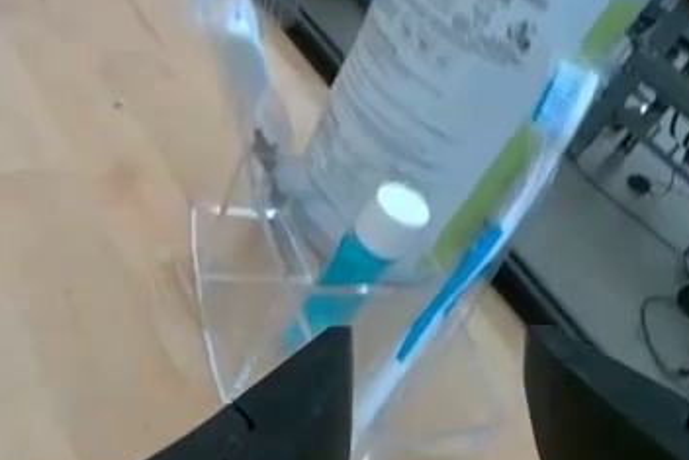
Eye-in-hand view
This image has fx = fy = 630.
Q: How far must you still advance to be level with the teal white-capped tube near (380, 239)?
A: 12cm from the fingertips.
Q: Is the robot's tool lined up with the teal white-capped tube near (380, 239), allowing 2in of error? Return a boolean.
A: True
